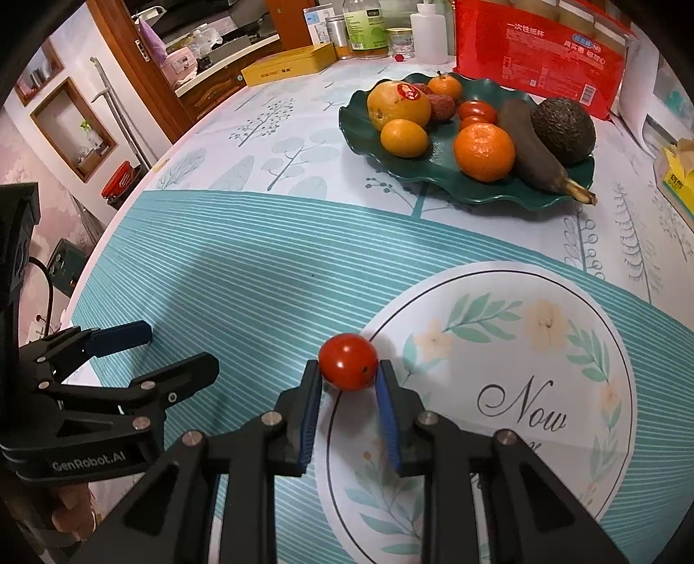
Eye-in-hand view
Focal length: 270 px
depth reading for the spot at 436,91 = 206 mm.
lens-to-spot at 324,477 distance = 111 mm.
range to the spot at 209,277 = 179 mm.
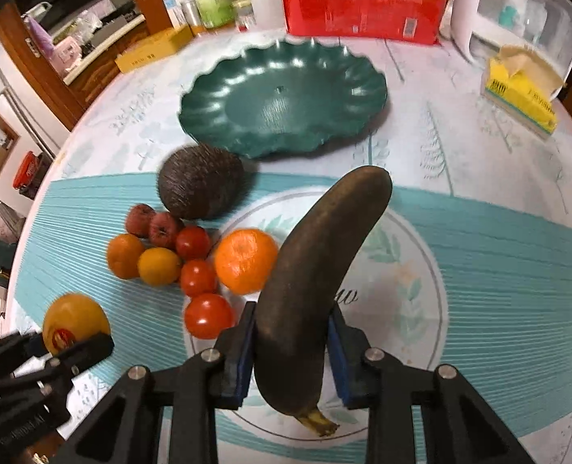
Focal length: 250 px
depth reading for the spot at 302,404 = 97 mm.
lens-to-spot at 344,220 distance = 121 mm.
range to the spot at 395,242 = 179 mm.
